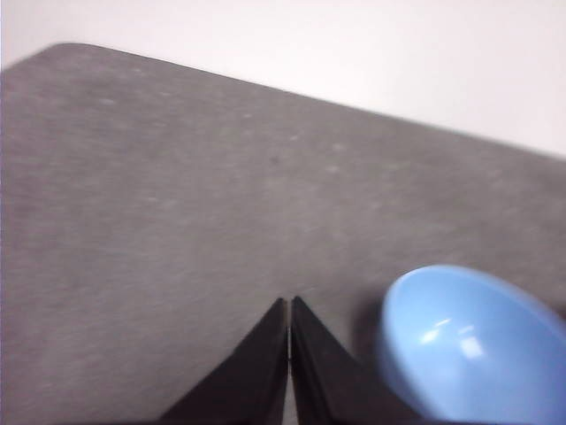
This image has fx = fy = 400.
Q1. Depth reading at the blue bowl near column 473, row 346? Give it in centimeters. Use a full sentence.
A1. Seen from the camera, the blue bowl near column 473, row 346 lies at a depth of 29.1 centimetres.

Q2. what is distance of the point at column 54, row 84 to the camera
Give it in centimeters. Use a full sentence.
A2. The distance from the camera to the point at column 54, row 84 is 48.8 centimetres.

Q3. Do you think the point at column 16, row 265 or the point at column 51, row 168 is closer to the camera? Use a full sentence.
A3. Between the point at column 16, row 265 and the point at column 51, row 168, the lens is nearest to the point at column 16, row 265.

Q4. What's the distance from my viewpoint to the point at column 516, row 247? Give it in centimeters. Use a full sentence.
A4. From where the picture was taken, the point at column 516, row 247 is about 46.0 centimetres away.

